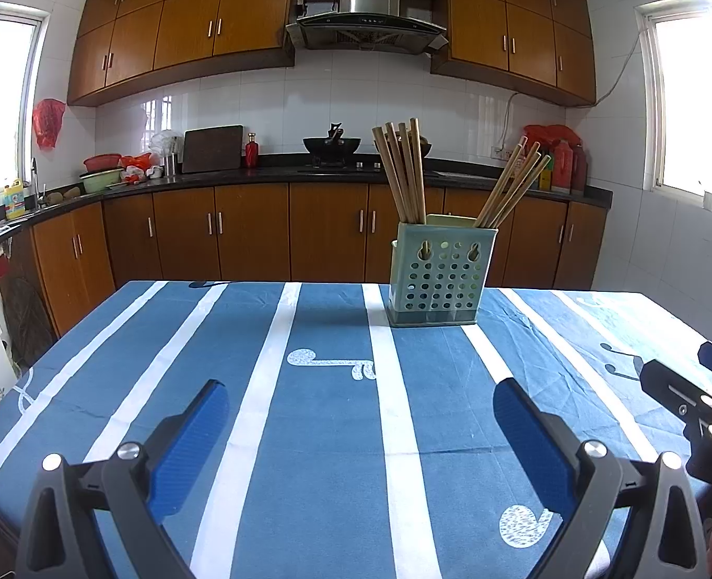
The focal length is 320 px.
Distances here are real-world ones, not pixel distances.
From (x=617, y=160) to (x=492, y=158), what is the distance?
0.91m

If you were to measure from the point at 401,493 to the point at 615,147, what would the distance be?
228.4 cm

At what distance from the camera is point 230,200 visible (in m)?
1.47

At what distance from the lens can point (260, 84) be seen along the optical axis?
5.700 feet

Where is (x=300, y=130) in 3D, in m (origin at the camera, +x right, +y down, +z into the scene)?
(-0.365, -1.027, 1.876)

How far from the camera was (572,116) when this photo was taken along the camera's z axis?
69.36 inches

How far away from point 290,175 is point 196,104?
110.8 centimetres

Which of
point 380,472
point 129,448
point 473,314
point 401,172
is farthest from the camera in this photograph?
point 473,314

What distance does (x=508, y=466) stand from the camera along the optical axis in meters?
0.22

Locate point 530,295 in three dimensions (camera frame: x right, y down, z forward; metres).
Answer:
(0.341, 0.011, 0.560)

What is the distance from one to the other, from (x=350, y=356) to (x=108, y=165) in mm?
2292

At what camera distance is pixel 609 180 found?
151.5cm

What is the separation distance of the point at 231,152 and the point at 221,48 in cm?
70.5

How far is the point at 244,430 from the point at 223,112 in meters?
2.17

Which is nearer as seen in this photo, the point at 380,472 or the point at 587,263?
the point at 380,472

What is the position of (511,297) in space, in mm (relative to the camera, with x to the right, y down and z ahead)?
(289, 14, 549)

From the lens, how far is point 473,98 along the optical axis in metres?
1.82

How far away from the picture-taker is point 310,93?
1787mm

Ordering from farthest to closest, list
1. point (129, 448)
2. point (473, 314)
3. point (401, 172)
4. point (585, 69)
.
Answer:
1. point (585, 69)
2. point (473, 314)
3. point (401, 172)
4. point (129, 448)

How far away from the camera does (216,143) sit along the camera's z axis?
180.0cm

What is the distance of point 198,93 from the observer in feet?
5.62

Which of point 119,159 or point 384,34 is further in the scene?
point 119,159
